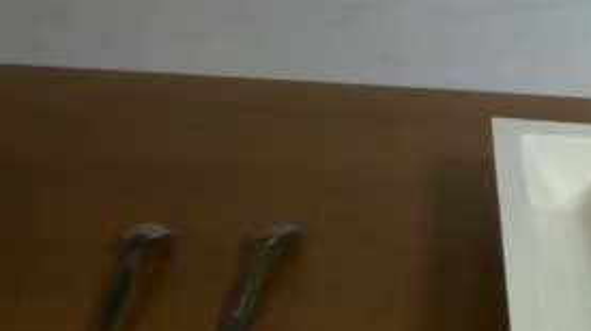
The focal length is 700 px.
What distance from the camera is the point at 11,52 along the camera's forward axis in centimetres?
67.9

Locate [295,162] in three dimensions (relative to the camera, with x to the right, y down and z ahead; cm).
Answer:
(0.2, -0.2, 51.2)

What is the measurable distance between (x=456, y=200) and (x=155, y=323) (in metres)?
0.201

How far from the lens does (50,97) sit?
24.53 inches

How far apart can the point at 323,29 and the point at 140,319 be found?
0.323m

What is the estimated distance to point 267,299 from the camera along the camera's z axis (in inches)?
15.11

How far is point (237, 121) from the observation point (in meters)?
0.571

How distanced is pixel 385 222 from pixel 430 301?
8.0 cm

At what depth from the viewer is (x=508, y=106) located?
1.901 ft

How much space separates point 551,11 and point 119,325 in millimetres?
415

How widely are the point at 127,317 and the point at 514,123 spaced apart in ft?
0.847

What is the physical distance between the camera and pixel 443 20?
588 millimetres

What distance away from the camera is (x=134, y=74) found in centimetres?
66.1

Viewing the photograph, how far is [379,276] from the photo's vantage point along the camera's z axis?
15.47 inches

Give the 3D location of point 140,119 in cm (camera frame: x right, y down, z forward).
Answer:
(-11.5, -3.5, 58.1)

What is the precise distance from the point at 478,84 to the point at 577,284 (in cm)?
26.6

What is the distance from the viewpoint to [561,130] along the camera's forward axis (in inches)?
17.01

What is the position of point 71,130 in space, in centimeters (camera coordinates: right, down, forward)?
(-16.2, -2.6, 57.0)
